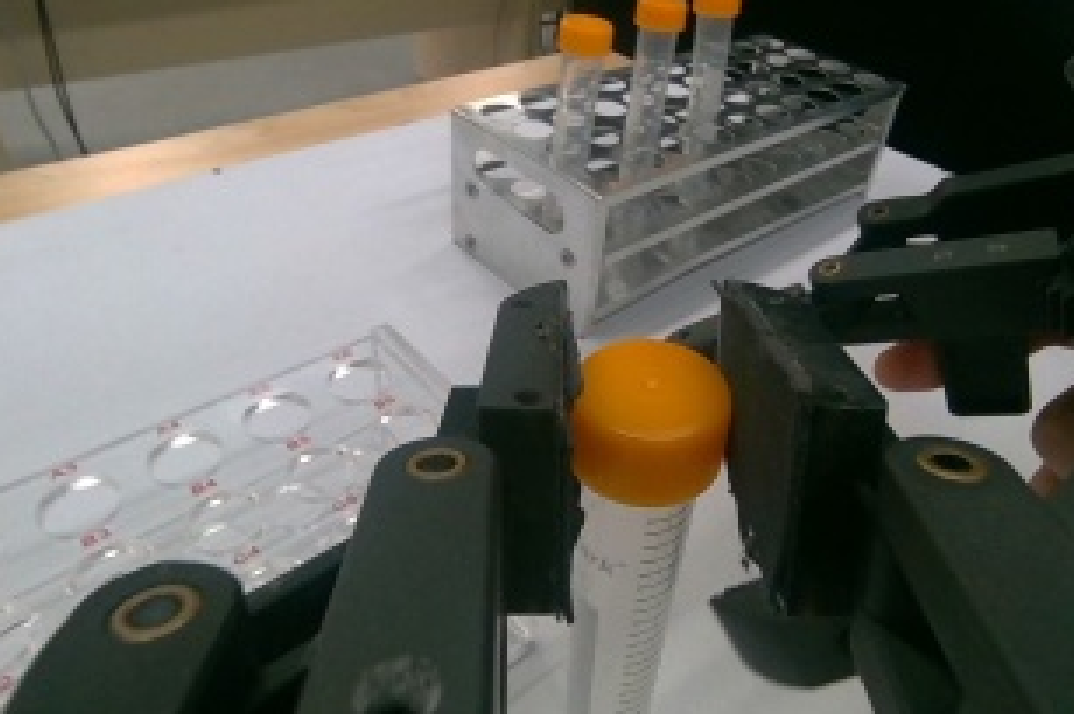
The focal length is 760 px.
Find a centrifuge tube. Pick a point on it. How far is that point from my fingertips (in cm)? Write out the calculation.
Where the fingertips would meet: at (634, 349), depth ≈ 11.2 cm
Centrifuge tube: at (585, 36), depth ≈ 29.3 cm
Forward = object depth − fingertip depth = 29.3 − 11.2 = 18.1 cm
Right of the fingertips ≈ -0.2 cm
Down from the fingertips ≈ -11.8 cm
Total distance = √(forward² + right² + down²) = √(18.1² + (-0.2)² + (-11.8)²) = 21.6 cm
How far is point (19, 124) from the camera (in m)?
1.359
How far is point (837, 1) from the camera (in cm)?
108.5
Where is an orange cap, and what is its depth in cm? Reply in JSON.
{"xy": [652, 414], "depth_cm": 9.4}
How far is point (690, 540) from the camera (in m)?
0.264
